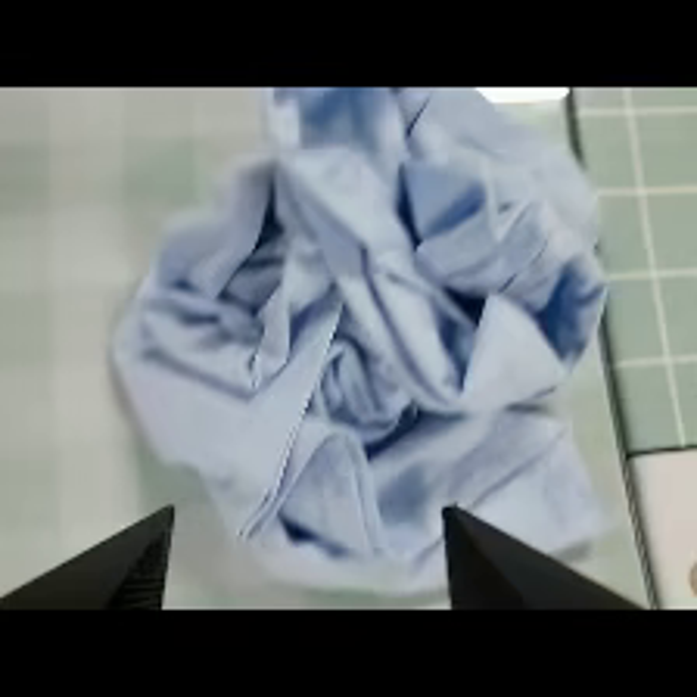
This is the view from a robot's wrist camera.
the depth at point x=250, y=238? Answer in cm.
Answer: 39.7
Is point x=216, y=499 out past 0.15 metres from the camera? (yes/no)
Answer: yes
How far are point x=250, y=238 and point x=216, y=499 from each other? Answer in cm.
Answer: 14.5
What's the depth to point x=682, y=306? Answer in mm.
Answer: 423
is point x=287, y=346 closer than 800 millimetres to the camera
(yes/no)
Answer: yes
